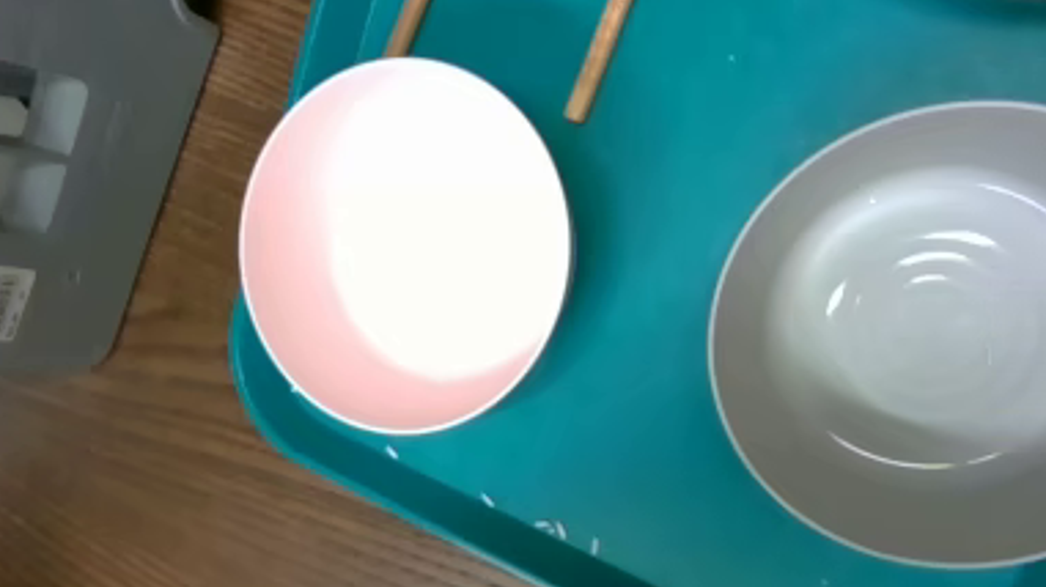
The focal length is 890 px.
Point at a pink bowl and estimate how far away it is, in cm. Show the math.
Position in the image: (402, 215)
Opposite edges: (404, 58), (404, 432)
Size in pixels = 432 − 58 = 374 px
Real size ≈ 11.9 cm
Depth = focal length × real size / size in pixels = 890 × 11.9 / 374 = 28.3 cm
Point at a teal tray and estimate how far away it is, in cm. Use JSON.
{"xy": [792, 37], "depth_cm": 27.2}
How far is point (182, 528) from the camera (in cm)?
41.0
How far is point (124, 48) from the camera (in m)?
0.323
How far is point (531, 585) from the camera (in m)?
0.340
